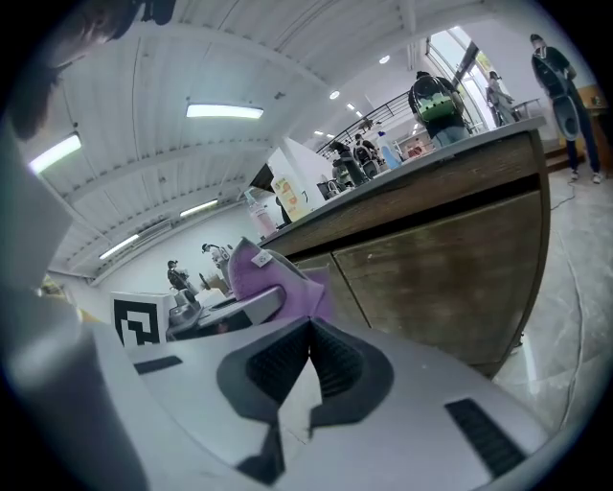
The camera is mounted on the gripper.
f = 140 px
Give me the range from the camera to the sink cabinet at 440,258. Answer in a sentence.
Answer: It's 18.3 centimeters away.
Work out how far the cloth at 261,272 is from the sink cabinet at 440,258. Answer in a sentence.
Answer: I'd say 27.0 centimeters.
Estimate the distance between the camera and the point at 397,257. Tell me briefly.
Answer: Roughly 22.6 centimeters.
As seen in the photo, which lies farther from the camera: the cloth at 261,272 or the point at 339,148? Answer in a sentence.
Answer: The point at 339,148 is further.
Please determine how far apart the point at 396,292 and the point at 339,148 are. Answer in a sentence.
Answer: I'd say 57.2 centimeters.
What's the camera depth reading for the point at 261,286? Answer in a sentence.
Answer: The depth is 17.9 centimeters.
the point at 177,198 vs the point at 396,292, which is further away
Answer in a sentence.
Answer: The point at 177,198, it's more distant.
